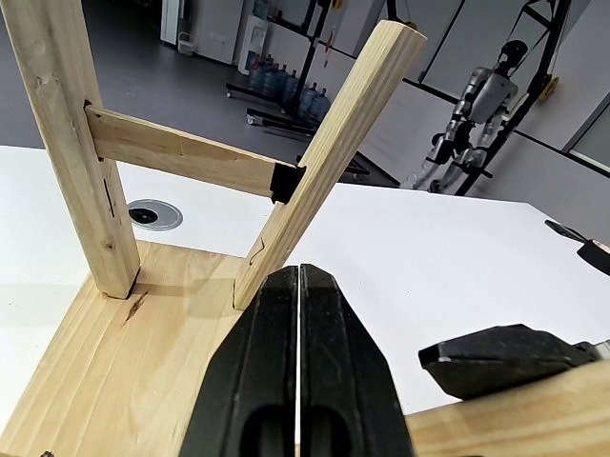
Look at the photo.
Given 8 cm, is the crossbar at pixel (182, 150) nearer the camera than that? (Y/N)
N
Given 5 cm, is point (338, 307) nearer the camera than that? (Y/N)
N
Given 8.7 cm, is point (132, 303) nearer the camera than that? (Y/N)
N
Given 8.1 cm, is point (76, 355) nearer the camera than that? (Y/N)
N
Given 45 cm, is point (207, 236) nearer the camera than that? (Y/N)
Y
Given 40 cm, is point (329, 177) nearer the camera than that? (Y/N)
Y
